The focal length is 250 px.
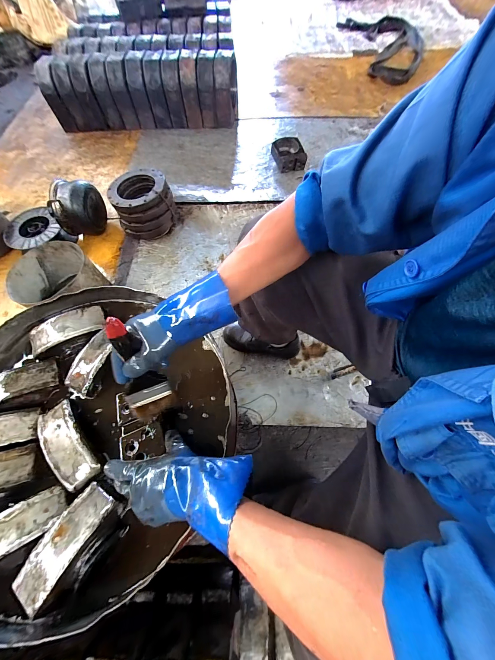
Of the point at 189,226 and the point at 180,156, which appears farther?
the point at 180,156

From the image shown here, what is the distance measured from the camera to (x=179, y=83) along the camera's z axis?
1490 mm

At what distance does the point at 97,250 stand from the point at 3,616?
1165mm

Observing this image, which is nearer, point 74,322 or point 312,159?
point 74,322

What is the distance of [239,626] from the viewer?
478mm

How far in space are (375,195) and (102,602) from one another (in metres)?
0.70

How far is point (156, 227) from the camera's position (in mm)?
1100

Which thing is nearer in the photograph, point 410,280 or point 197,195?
point 410,280

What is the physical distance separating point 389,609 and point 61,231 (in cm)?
148.6

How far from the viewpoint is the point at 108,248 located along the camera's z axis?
1.15 m

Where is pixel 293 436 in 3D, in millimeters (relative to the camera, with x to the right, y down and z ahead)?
(141, 327, 767)

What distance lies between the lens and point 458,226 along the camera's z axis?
21.8 centimetres

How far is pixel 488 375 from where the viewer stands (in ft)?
0.60

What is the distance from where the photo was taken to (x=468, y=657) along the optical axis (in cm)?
15.5

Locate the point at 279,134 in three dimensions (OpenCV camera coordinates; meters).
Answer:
(0.212, -1.307, 1.659)

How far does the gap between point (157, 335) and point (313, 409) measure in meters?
0.62

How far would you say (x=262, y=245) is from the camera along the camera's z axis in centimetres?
36.0

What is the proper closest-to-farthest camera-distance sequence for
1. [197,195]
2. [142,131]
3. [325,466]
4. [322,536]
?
[322,536], [325,466], [197,195], [142,131]

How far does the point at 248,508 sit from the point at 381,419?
195 mm

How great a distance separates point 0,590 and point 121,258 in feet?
3.33

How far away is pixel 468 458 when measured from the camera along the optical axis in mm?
250

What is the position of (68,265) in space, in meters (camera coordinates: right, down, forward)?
(-0.735, -0.264, 1.023)

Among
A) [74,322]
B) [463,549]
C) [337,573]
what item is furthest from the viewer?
[74,322]
